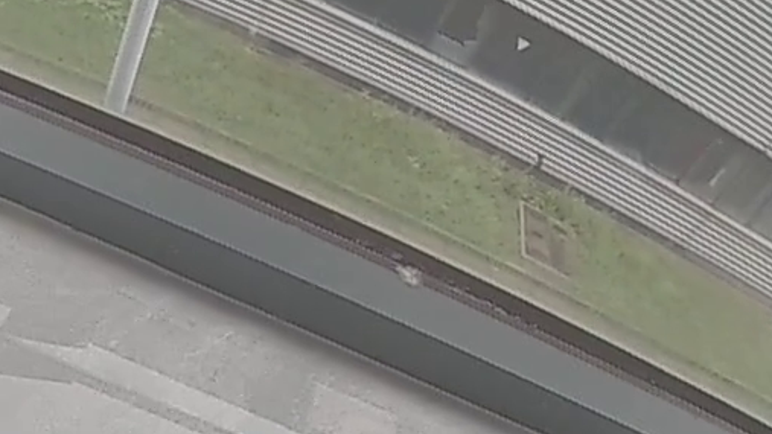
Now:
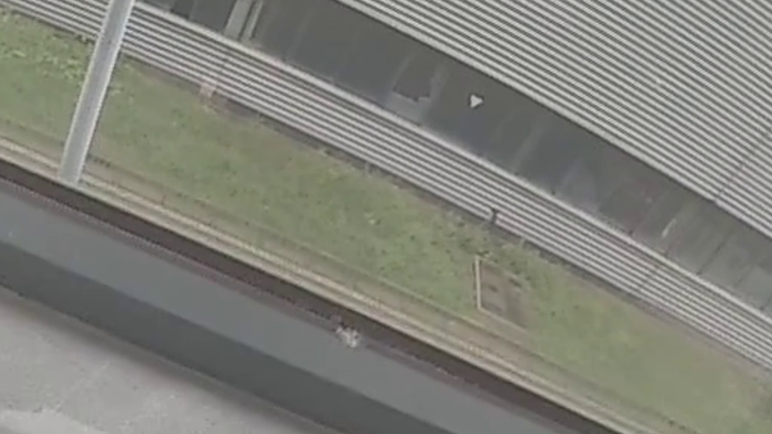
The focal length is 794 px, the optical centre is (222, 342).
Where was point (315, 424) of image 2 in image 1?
[374, 362]
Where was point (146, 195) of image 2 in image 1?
[204, 128]
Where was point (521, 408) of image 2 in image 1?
[580, 351]
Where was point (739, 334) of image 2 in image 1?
out of view
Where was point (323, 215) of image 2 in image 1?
[385, 150]
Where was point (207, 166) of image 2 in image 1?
[267, 99]
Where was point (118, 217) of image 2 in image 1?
[174, 150]
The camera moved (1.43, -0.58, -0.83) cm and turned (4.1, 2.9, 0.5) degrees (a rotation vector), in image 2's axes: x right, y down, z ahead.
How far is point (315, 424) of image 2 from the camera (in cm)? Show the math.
Same point in image 1: (374, 362)
Lens distortion: small
Corrected for the turn = (374, 362) rotated by (-4.1, -2.9, -0.5) degrees = (334, 418)
Parallax in x = 334 - 315 = 19 px
Pixels from centre = 334 - 222 = 112 px
Depth = (focal length · move right - pixels from centre · move ahead) / parallax = (794 · 1.43 - 112 · (-0.83)) / 19 = (1135.42 - (-92.96)) / 19 = 1228.38 / 19 = 64.7 cm
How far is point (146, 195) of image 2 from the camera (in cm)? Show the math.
Same point in image 1: (204, 128)
Lens distortion: small
Corrected for the turn = (204, 128) rotated by (-4.1, -2.9, -0.5) degrees = (163, 188)
Parallax in x = 163 - 146 = 17 px
Pixels from centre = 163 - 222 = -59 px
Depth = (focal length · move right - pixels from centre · move ahead) / parallax = (794 · 1.43 - (-59) · (-0.83)) / 17 = (1135.42 - 48.97) / 17 = 1086.45 / 17 = 63.9 cm
